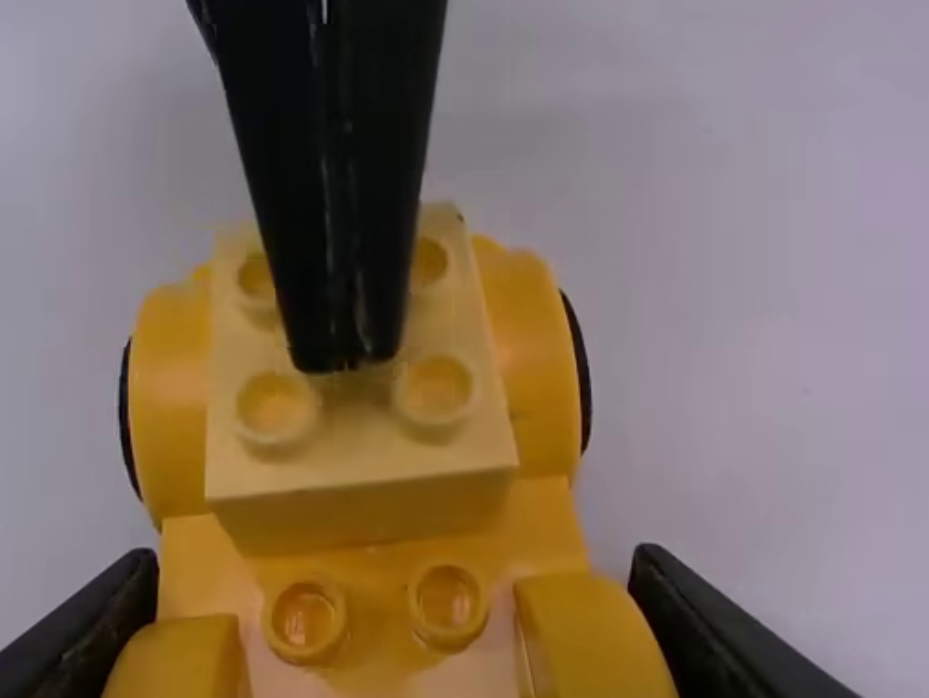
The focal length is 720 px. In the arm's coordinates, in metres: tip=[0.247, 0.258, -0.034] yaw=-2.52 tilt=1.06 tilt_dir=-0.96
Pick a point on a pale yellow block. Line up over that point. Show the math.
Pale yellow block: at (357, 441)
Spot straight below the gripper: (400, 590)
Gap right in the picture ~ -0.004 m
Gap up in the picture ~ 0.008 m
Picture right, in the arm's axes = (cos(yaw), sin(yaw)) = (cos(-2.52), sin(-2.52)) = (-0.813, -0.582)
Picture up, in the arm's axes = (-sin(yaw), cos(yaw)) = (0.582, -0.813)
Move = gap right * picture right + gap up * picture up = -0.004 * (-0.813, -0.582) + 0.008 * (0.582, -0.813) = (0.008, -0.004) m
Target = tip + move = (0.247, 0.258) + (0.008, -0.004) = (0.255, 0.254) m
Length of the move = sqrt(0.008**2 + (-0.004)**2) = 0.009 m
Already lined up (within 0.02 m)? 0.009 < 0.02, so yes
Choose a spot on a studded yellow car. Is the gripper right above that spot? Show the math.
Studded yellow car: at (221, 557)
Spot straight below the gripper: (400, 590)
Gap right in the picture ~ -0.021 m
Gap up in the picture ~ 0.002 m
Picture right, in the arm's axes = (cos(yaw), sin(yaw)) = (cos(-2.52), sin(-2.52)) = (-0.813, -0.582)
Picture up, in the arm's axes = (-sin(yaw), cos(yaw)) = (0.582, -0.813)
Move = gap right * picture right + gap up * picture up = -0.021 * (-0.813, -0.582) + 0.002 * (0.582, -0.813) = (0.018, 0.011) m
Target = tip + move = (0.247, 0.258) + (0.018, 0.011) = (0.265, 0.269) m
Length of the move = sqrt(0.018**2 + 0.011**2) = 0.021 m
Lined up (within 0.02 m)? 0.021 >= 0.02, so no
